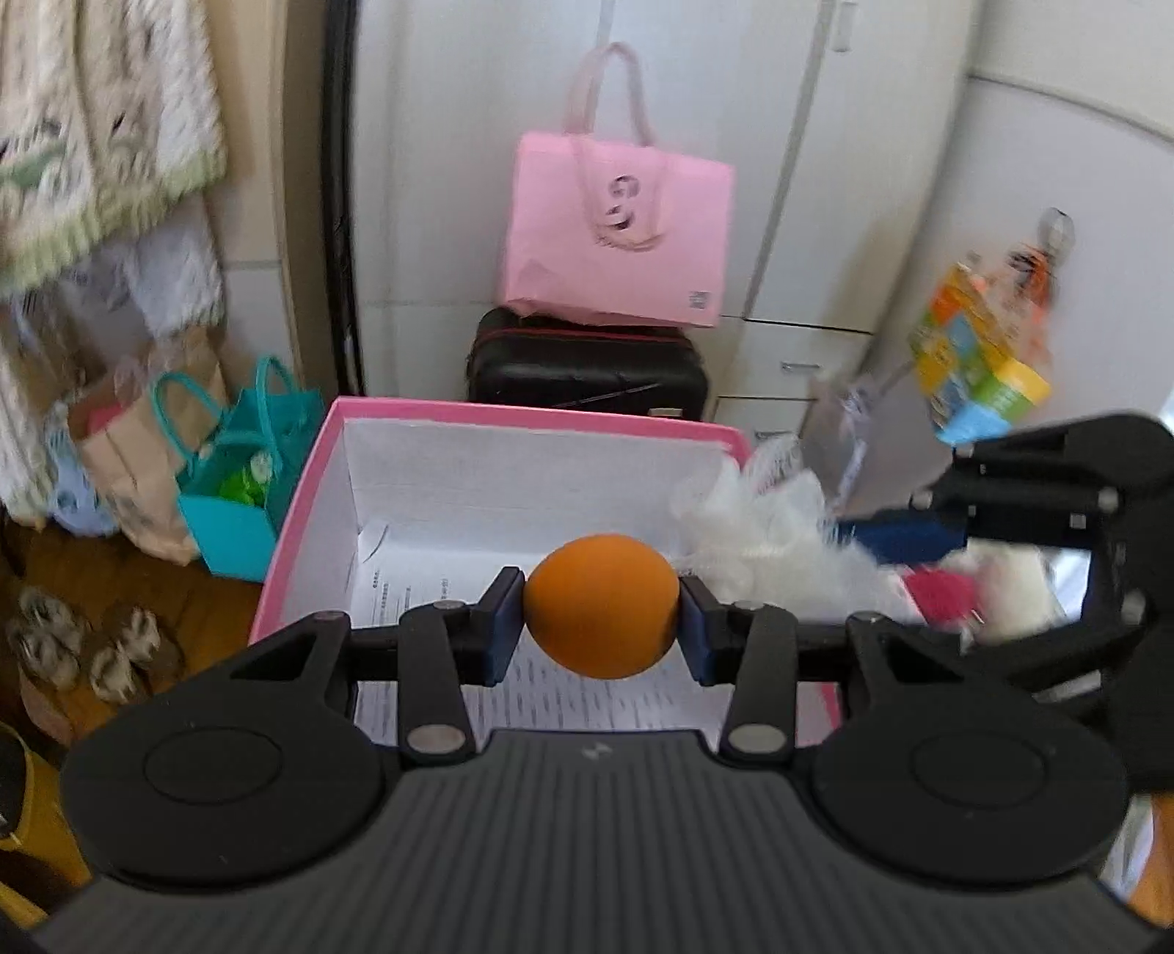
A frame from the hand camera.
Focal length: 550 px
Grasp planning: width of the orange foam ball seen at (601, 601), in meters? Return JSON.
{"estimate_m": 0.037}

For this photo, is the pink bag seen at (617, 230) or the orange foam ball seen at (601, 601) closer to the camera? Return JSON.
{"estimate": "orange foam ball"}

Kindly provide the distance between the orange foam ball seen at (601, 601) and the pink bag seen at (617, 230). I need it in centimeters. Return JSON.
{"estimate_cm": 69.1}

